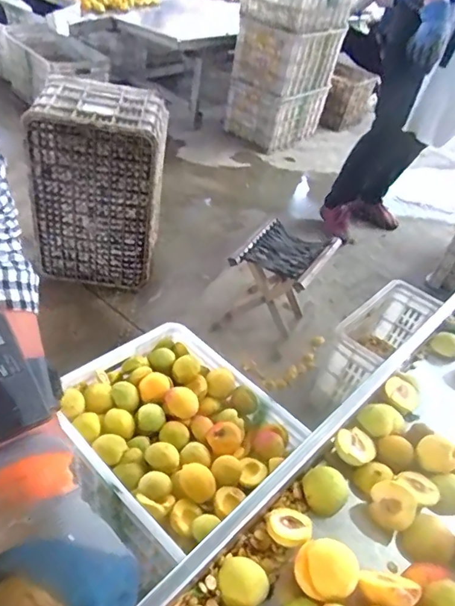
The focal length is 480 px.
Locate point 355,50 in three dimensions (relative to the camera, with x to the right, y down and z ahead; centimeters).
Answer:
(61.4, -121.5, 252.3)

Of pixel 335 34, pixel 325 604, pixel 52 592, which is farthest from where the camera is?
pixel 335 34

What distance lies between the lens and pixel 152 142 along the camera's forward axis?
1178 millimetres

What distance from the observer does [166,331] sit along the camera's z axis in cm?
101.2

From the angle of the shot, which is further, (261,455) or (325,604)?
(261,455)

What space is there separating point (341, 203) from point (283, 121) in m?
0.524

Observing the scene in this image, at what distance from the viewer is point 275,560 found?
1.835 feet

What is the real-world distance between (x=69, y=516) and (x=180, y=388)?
0.643m

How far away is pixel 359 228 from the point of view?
6.240ft

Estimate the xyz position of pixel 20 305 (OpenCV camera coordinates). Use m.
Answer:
(-0.138, 0.002, 0.311)

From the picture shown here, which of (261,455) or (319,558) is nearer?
(319,558)

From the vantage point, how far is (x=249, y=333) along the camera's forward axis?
143.7 cm

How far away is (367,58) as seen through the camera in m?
2.417

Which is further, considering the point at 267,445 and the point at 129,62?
the point at 129,62

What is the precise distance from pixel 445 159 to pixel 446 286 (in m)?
1.109

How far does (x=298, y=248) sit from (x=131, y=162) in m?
0.497

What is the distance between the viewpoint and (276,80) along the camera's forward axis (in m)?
2.023

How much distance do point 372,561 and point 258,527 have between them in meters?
0.152

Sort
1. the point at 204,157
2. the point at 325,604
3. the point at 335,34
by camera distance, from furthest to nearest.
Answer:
the point at 204,157 → the point at 335,34 → the point at 325,604

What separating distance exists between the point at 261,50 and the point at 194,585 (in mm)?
1968

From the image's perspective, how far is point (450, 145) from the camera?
100.00 inches

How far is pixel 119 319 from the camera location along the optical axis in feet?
4.600

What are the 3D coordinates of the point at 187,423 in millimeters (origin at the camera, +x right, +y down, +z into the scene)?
(-77, 227, 869)
